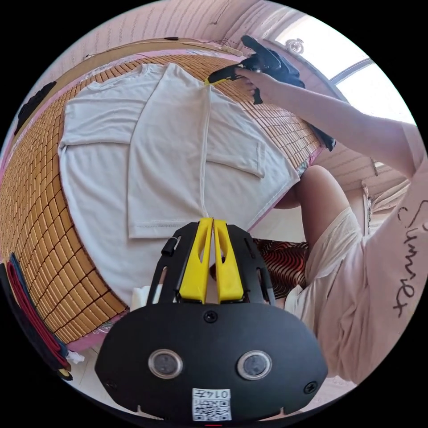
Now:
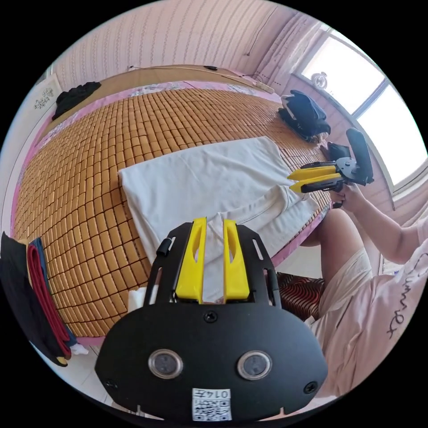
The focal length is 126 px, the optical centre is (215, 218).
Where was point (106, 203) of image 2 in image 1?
[51, 196]
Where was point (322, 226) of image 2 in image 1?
[300, 185]
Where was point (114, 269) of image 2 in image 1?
[66, 263]
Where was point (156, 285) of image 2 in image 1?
on the gripper
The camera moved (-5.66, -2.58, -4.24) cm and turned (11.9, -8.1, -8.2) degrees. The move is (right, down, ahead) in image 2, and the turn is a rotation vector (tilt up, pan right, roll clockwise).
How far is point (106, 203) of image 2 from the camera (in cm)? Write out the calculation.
In image 1: (51, 196)
Lens distortion: too large to triangulate
Estimated depth ≈ 18.8 cm
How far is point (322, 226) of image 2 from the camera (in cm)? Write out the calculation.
In image 1: (300, 185)
Lens distortion: too large to triangulate
Estimated depth ≈ 37.8 cm
